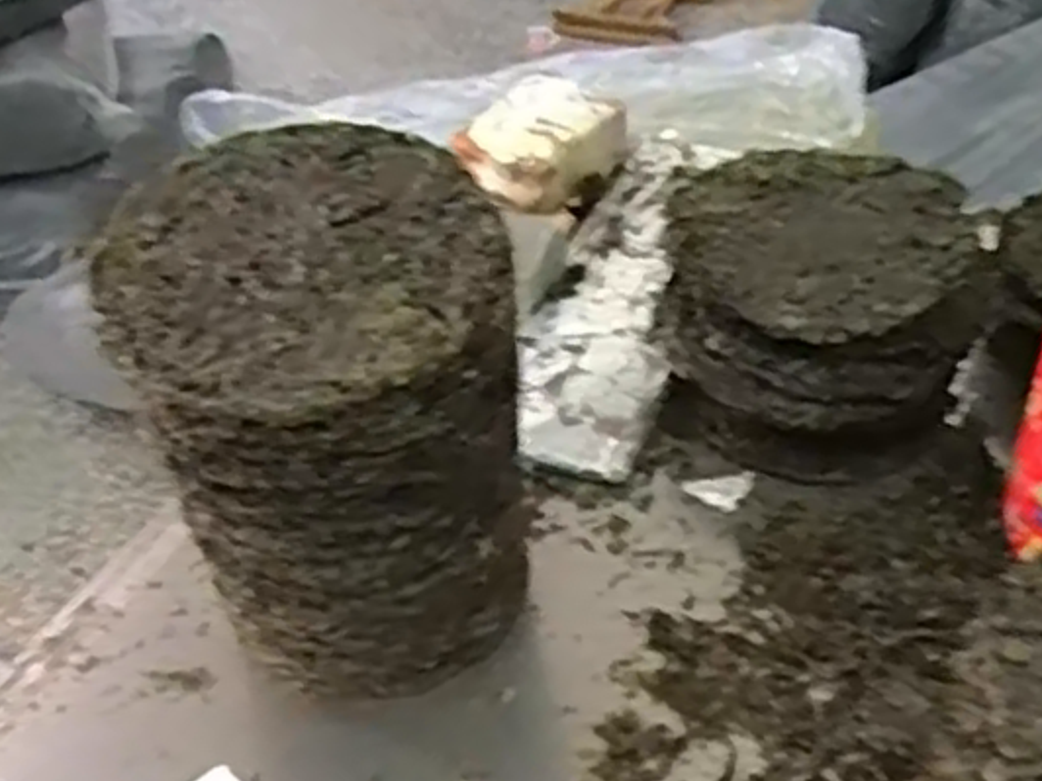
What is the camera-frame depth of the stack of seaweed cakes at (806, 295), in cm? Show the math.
Edge pixels: (659, 312), (990, 312)
Real size parallel to the image plane ≈ 24.4 cm
Size in the image = 990 - 659 = 331 px
Focal length ≈ 1230 px
Distance from the camera = focal length · real size / size in the image = 1230 · 24.4 / 331 = 90.7 cm
